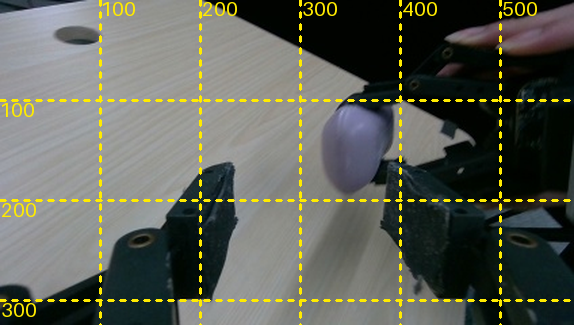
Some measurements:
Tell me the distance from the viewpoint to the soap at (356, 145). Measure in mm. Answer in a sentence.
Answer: I'd estimate 164 millimeters.
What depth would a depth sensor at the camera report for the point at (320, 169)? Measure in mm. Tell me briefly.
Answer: 316 millimeters, roughly.
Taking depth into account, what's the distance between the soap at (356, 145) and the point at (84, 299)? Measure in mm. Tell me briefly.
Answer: Around 136 millimeters.
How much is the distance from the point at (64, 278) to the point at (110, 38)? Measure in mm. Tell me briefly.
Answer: 336 millimeters
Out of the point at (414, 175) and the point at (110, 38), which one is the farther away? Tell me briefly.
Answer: the point at (110, 38)
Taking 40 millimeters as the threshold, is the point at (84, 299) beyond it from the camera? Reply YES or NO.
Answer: YES.
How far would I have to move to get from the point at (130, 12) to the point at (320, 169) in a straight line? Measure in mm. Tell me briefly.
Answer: Somewhere around 403 millimeters.
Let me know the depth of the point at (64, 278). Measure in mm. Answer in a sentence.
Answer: The camera is 185 millimeters from the point at (64, 278).
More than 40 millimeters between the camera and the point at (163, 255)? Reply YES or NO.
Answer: YES.
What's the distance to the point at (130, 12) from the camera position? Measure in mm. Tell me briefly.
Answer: 463 millimeters.
